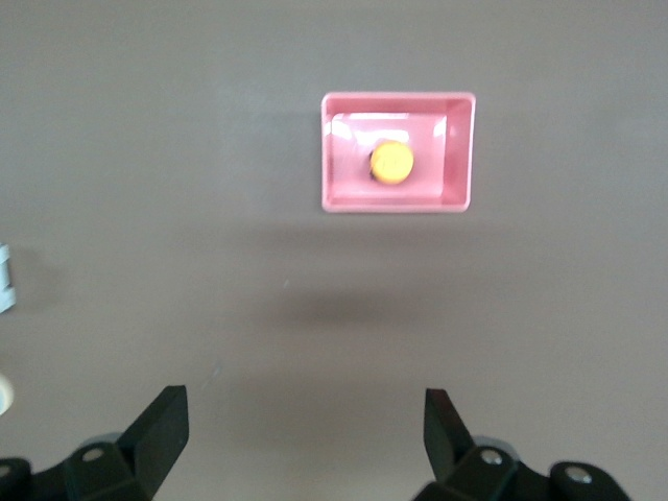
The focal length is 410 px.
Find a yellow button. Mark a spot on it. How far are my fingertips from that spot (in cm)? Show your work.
Where the fingertips would meet: at (310, 399), depth ~ 16.4 cm
Yellow button: at (392, 162), depth ~ 37.1 cm
Ahead = object depth - fingertip depth = 37.1 - 16.4 = 20.7 cm
Right of the fingertips ~ 6.2 cm
Down from the fingertips ~ -14.2 cm
Distance = sqrt(ahead**2 + right**2 + down**2) = sqrt(20.7**2 + 6.2**2 + (-14.2)**2) = 25.9 cm
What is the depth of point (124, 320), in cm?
49.2
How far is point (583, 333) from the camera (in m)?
0.500
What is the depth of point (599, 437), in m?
0.529
